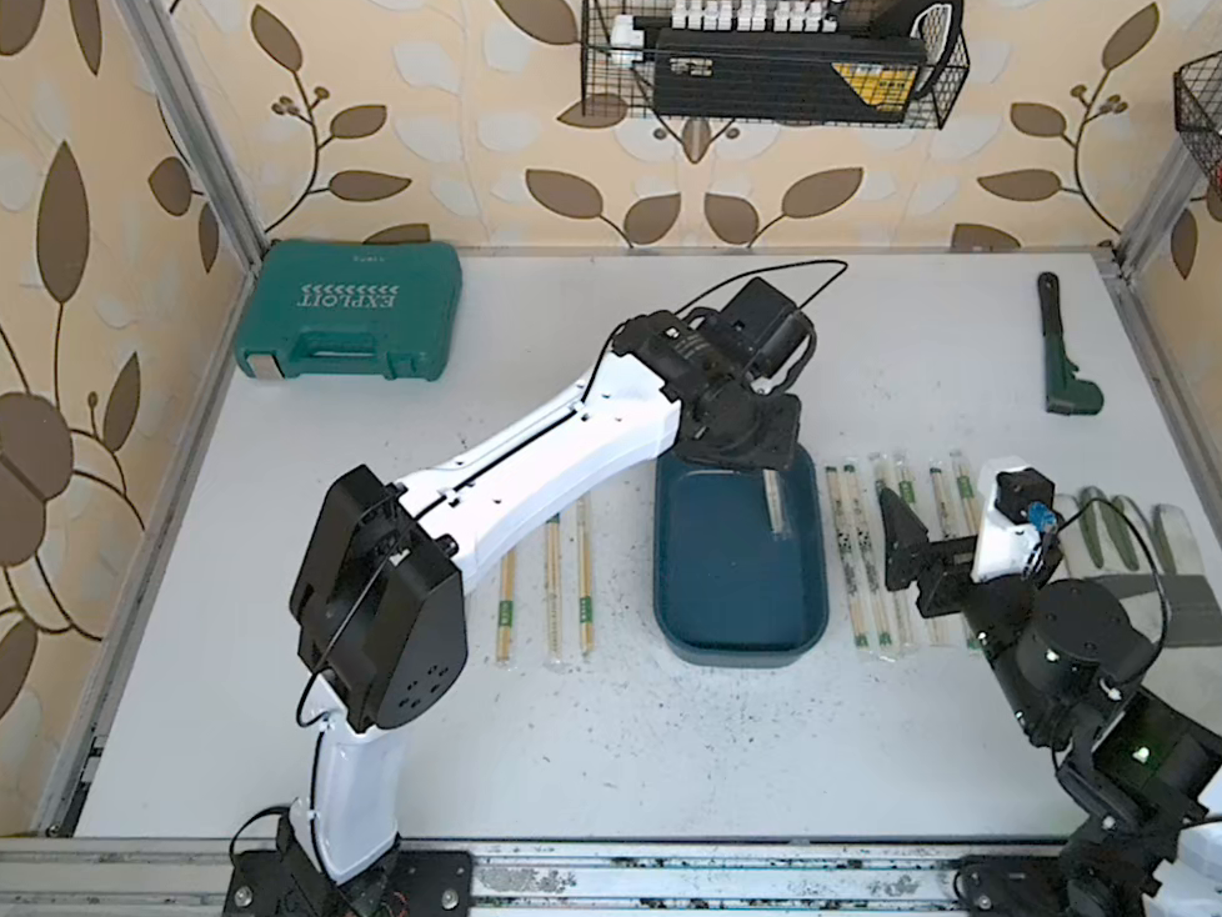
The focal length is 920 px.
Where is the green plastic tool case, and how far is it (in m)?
(385, 310), 1.110 m
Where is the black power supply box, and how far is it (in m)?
(701, 75), 0.850 m
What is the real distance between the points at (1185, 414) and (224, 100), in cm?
121.2
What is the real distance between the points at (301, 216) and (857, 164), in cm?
73.4
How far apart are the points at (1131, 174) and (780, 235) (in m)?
0.44
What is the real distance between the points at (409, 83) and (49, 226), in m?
0.40
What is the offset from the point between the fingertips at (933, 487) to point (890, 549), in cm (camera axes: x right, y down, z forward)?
-4.6, 4.4, -3.2
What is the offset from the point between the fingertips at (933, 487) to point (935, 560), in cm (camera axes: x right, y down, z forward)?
-2.5, 4.2, -8.1
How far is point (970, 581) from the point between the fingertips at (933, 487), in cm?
10.3
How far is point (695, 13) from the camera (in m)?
0.83
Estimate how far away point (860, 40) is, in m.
0.85
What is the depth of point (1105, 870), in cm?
64.9
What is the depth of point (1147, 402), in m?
1.08
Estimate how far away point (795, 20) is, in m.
0.84
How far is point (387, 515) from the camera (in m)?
0.51
